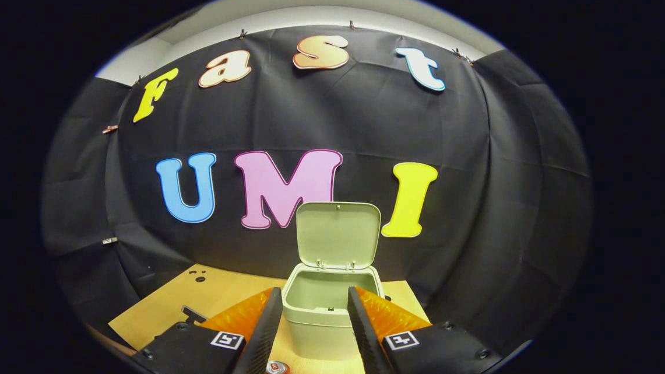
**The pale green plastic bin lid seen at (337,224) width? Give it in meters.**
0.194

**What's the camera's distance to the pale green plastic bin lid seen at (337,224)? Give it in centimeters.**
42.2

